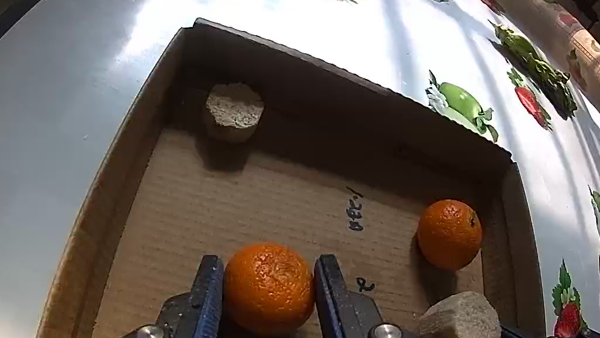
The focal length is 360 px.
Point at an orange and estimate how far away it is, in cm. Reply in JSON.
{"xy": [268, 289], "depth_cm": 11.0}
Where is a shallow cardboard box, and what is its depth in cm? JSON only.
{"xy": [131, 152], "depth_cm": 12.7}
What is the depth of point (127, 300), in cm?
12.0
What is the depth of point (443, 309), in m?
0.12
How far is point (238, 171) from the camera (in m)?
0.16
